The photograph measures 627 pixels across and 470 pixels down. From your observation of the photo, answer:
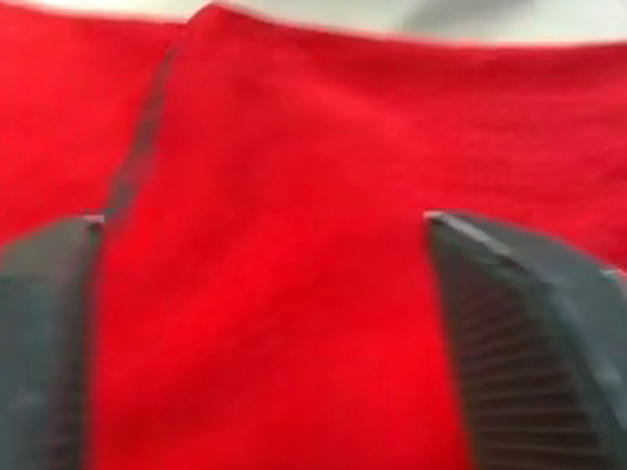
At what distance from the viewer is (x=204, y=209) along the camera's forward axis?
0.567 feet

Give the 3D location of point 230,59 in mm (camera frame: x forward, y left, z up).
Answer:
(211, 20, 41)

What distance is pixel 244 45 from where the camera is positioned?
218mm

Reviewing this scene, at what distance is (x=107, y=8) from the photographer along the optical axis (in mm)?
243

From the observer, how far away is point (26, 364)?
6.3cm

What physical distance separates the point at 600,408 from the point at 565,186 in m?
0.12

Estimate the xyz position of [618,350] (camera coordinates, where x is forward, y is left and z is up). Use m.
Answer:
(0.071, -0.022, -0.008)

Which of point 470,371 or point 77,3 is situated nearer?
point 470,371

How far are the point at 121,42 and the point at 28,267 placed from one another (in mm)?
158

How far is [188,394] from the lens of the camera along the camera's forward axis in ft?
0.45

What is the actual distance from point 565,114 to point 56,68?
4.53 inches

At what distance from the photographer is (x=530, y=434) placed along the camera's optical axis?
79 mm

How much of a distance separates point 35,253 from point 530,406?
0.04 meters

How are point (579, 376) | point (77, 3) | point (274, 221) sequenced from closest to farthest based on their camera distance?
point (579, 376)
point (274, 221)
point (77, 3)

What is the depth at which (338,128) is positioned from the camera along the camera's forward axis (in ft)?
0.62

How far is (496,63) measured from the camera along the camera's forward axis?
0.700ft

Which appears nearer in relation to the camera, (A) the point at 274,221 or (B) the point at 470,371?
(B) the point at 470,371

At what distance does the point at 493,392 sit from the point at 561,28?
174mm

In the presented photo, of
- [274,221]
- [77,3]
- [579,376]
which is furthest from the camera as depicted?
[77,3]

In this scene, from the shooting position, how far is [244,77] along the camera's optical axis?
0.20 metres

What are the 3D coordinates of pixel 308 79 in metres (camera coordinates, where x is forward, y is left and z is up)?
(0.208, 0.001, 0.035)

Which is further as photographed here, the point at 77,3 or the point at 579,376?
the point at 77,3
